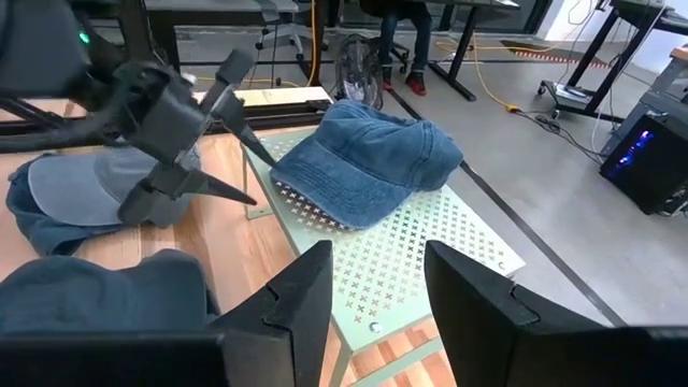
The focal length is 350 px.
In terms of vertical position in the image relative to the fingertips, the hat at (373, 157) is further up.
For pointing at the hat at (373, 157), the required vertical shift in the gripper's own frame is down.
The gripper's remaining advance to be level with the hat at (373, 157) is 12 inches.
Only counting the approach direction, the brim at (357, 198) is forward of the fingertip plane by 11 inches.
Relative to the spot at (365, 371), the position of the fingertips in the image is higher.
